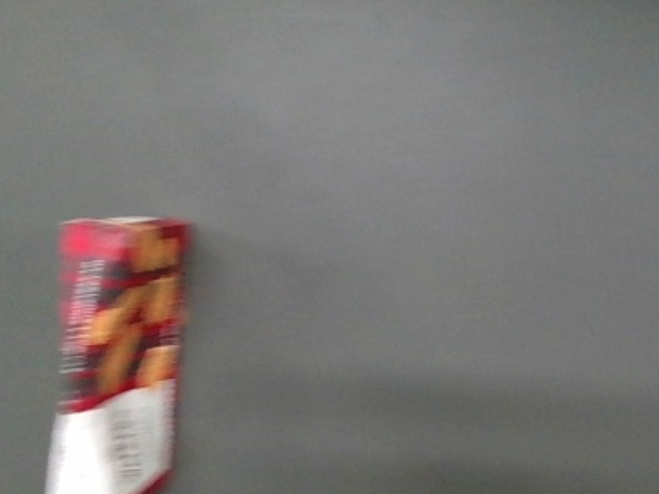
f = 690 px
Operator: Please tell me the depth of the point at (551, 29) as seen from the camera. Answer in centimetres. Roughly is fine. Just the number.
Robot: 50
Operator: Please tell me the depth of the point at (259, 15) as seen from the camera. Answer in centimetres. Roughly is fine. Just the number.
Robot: 53
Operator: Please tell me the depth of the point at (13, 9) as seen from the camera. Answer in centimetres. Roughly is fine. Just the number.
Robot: 55
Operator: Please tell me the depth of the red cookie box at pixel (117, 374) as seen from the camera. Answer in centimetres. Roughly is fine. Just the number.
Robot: 47
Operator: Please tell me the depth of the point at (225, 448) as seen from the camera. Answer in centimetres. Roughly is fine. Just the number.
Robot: 55
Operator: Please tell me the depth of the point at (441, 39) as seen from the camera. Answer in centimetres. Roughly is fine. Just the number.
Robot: 51
